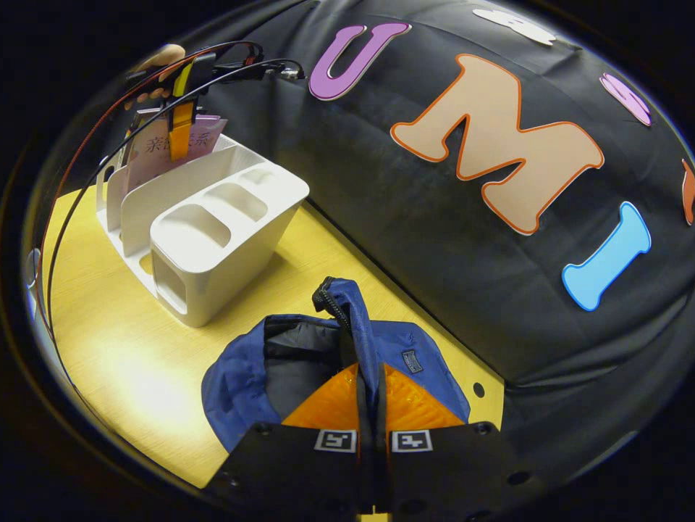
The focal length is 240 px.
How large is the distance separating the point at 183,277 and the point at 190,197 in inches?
4.61

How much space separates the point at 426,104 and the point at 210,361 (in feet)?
1.963

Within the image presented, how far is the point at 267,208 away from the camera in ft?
0.956

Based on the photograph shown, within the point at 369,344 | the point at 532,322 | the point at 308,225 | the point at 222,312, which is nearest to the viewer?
the point at 369,344

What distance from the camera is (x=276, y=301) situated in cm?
39.8

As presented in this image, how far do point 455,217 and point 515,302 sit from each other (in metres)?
0.261

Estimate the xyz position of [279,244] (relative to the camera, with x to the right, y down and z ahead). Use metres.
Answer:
(-0.154, -0.042, 0.508)

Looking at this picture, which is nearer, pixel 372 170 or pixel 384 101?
pixel 384 101

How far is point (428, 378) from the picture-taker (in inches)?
12.60

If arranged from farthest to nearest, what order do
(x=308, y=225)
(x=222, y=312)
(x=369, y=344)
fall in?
(x=308, y=225)
(x=222, y=312)
(x=369, y=344)

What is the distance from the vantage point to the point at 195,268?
187 millimetres

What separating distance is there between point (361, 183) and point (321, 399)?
1.603 ft

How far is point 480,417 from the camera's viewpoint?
384 mm

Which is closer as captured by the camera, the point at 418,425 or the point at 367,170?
the point at 418,425

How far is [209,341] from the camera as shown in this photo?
0.279m

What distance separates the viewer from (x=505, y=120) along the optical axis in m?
0.251

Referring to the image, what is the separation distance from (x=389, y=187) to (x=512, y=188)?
253 mm

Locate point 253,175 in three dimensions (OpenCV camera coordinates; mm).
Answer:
(-153, -154, 323)

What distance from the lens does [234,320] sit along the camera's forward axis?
329 millimetres

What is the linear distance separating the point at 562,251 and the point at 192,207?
613mm

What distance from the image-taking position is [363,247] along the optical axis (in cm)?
59.4

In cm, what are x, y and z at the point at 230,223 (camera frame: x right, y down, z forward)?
(-13.9, -5.0, 24.6)

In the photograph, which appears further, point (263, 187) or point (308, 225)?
point (308, 225)
